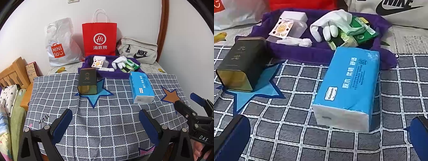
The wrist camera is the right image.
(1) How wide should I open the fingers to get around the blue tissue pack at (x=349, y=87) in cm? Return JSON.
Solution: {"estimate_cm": 8.6}
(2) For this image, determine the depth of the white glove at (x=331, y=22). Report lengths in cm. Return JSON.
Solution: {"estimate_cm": 47.0}
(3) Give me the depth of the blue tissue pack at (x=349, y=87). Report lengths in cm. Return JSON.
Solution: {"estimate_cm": 30.3}
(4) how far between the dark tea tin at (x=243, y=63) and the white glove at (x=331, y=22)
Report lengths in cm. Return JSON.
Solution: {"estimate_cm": 22.6}
